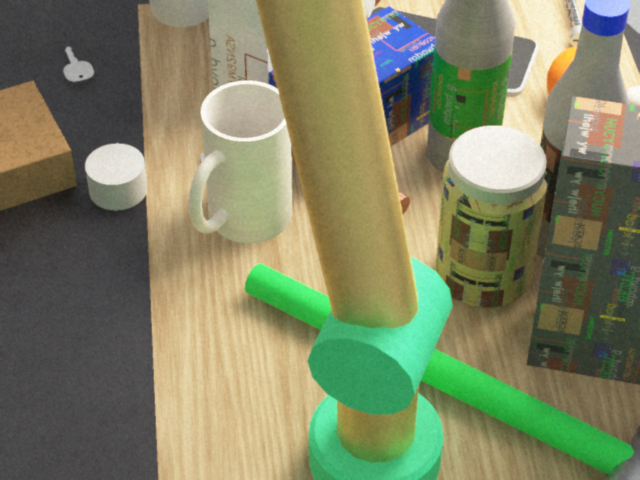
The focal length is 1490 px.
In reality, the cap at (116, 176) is 5 centimeters wide.
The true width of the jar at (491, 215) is 7 centimeters.
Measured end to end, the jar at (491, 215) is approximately 14 centimeters.
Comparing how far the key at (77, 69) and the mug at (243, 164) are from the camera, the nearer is the mug.
